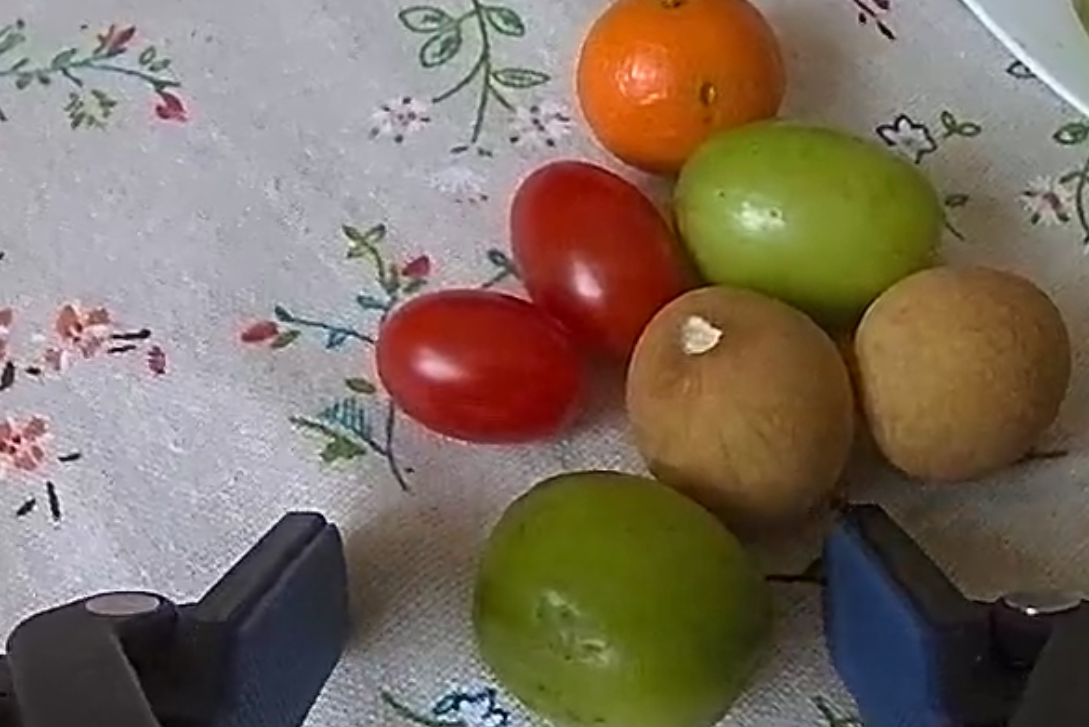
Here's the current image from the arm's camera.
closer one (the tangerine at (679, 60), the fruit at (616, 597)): fruit
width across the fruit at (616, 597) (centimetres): 3.2
